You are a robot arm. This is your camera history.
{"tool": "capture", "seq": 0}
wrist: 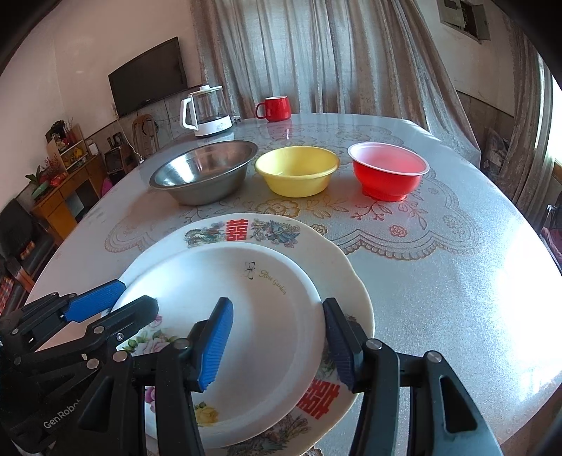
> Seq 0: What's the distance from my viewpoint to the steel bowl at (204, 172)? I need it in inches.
13.6
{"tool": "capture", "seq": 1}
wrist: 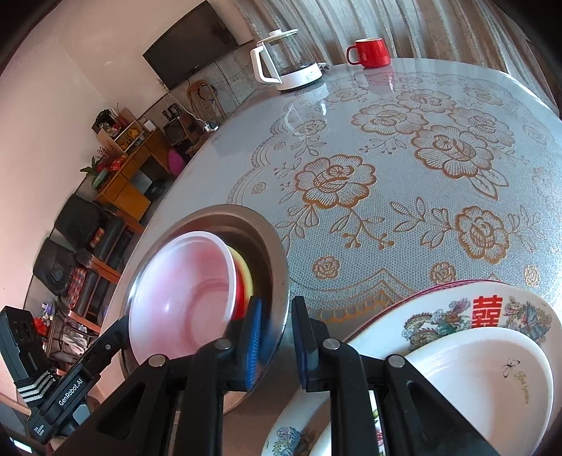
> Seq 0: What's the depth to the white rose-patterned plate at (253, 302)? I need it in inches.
5.9
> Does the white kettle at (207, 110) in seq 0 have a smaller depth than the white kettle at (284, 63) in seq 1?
No.
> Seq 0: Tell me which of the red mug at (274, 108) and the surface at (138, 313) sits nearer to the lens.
surface at (138, 313)
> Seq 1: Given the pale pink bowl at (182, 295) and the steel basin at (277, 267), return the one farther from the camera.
pale pink bowl
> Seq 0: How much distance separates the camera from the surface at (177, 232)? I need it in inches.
7.6
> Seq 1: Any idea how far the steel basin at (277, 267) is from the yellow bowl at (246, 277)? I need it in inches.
0.9
